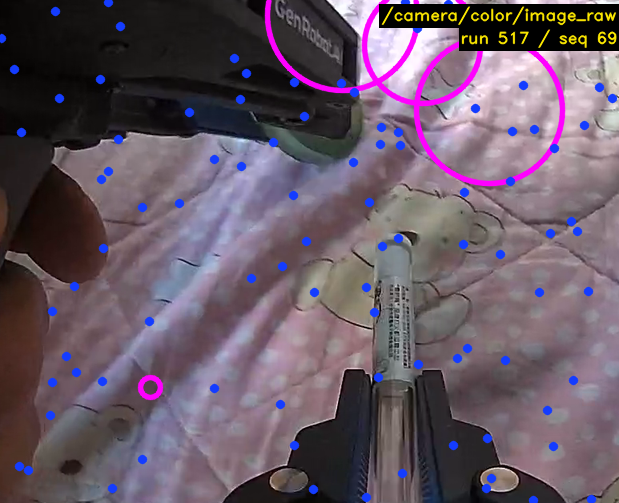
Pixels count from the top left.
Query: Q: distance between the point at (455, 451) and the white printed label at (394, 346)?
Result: roughly 41 millimeters
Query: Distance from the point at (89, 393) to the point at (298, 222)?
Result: roughly 98 millimeters
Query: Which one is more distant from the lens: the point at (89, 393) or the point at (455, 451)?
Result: the point at (89, 393)
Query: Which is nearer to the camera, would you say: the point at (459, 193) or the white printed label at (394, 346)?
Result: the white printed label at (394, 346)
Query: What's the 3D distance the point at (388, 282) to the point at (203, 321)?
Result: roughly 65 millimeters
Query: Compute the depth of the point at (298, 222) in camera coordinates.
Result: roughly 177 millimeters
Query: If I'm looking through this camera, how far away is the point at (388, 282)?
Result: roughly 140 millimeters
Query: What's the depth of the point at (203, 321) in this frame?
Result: roughly 163 millimeters
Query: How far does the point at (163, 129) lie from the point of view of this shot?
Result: roughly 161 millimeters
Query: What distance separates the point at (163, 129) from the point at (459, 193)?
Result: roughly 106 millimeters
